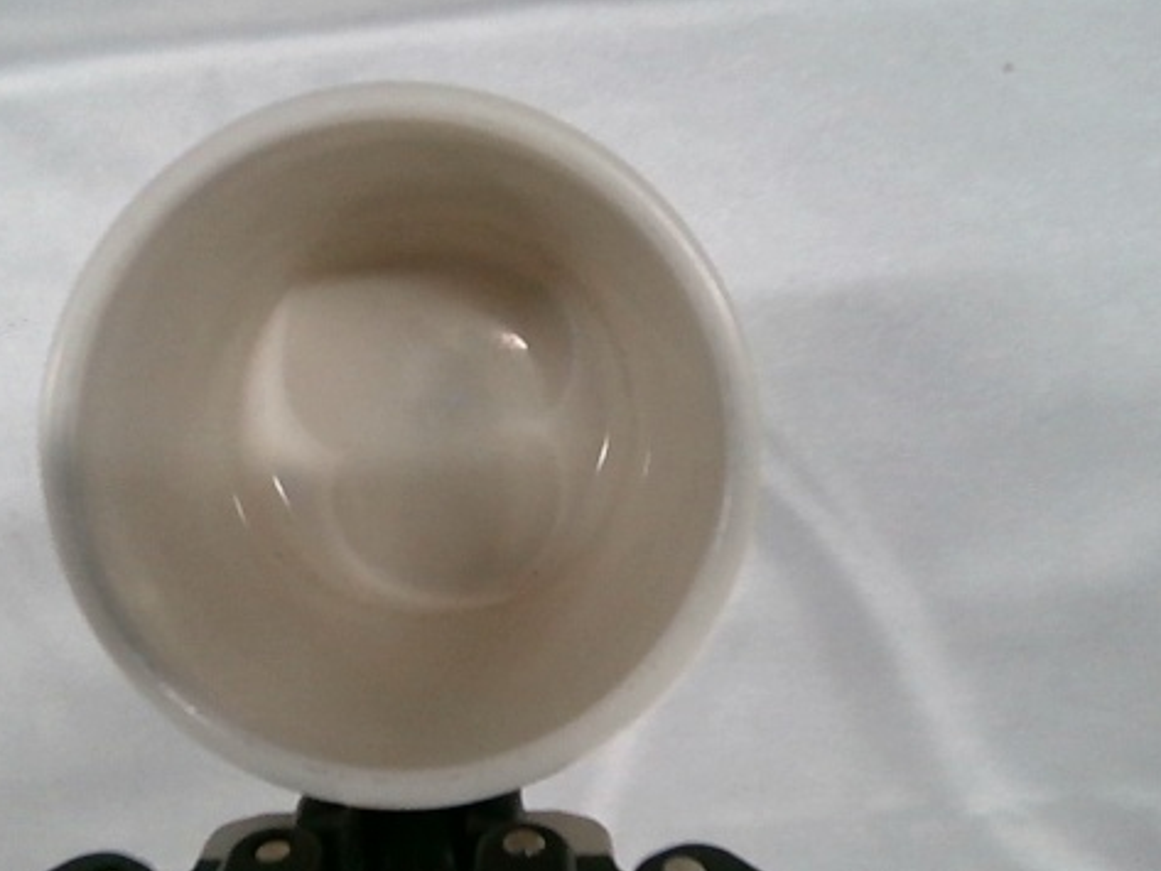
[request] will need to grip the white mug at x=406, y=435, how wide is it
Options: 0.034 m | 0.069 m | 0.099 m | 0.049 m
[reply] 0.099 m
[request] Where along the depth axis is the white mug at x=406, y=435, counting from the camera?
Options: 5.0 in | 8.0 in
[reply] 8.0 in
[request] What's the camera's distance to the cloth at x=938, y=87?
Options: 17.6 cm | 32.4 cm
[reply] 32.4 cm
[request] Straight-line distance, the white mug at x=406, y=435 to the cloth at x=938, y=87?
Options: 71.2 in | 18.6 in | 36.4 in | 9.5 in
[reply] 9.5 in
